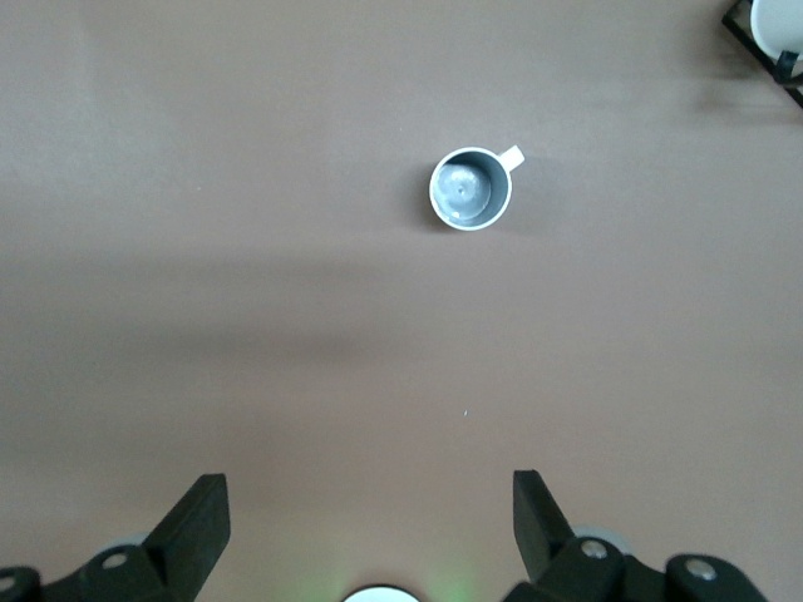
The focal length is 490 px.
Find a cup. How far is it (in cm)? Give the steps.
Position in the image: (469, 184)
Edges: (429, 189), (511, 187)
Apparent span = sqrt((511 - 429)^2 + (189 - 187)^2) = 82 px
Physical span ≈ 9.9 cm
Depth = focal length * physical span / apparent span = 490 * 9.9 / 82 = 59.2 cm
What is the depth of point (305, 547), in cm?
70.0
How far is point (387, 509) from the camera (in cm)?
68.4
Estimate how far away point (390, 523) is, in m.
0.689
